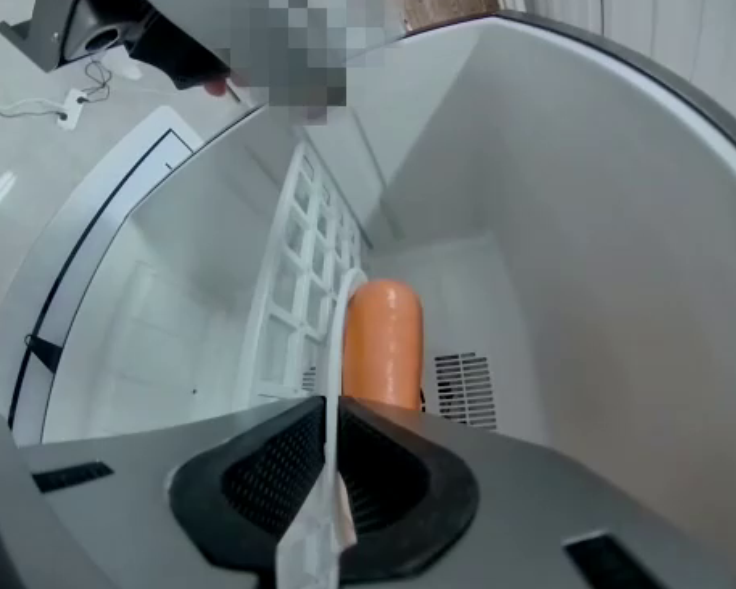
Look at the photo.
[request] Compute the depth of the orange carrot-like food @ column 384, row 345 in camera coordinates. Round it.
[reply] 5 inches
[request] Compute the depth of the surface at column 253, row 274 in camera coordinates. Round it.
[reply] 11 inches
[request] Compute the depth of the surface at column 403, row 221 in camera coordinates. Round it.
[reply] 10 inches
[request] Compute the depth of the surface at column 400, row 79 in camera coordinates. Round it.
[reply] 5 inches
